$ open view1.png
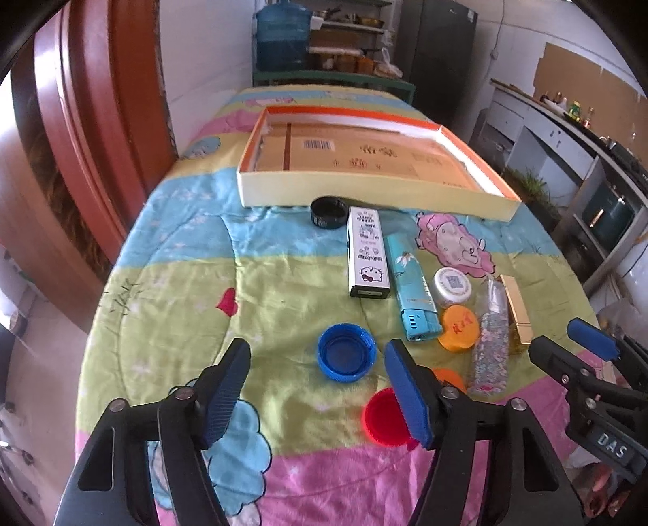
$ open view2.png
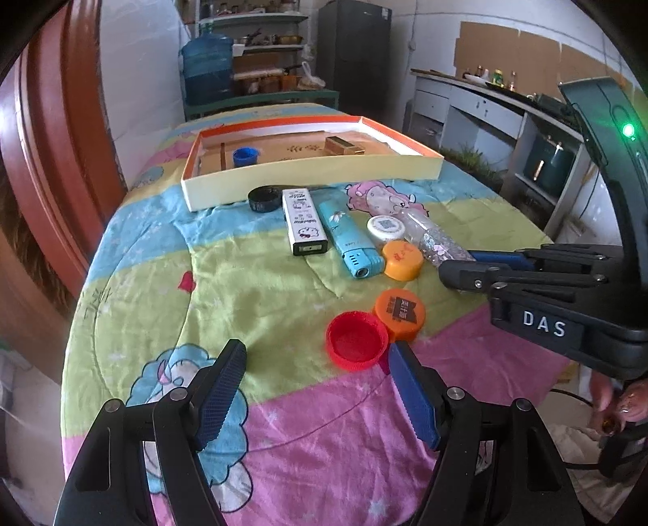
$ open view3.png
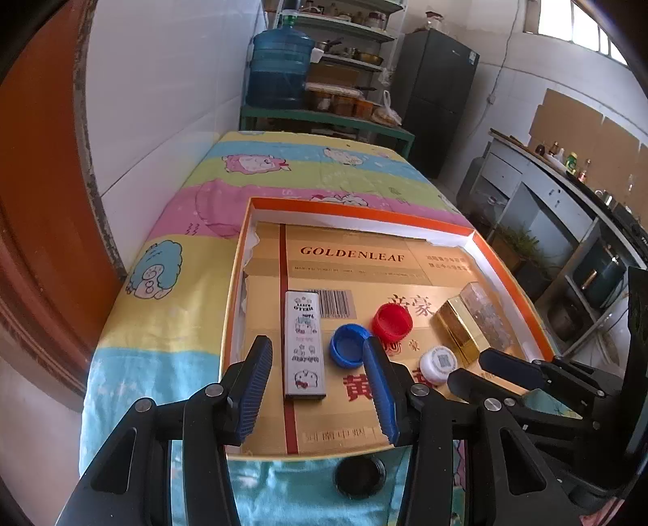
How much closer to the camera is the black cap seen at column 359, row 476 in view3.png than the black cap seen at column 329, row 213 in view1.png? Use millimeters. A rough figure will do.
85
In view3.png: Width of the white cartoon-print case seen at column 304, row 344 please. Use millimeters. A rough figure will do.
24
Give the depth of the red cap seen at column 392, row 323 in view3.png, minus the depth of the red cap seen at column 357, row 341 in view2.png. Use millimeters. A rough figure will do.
67
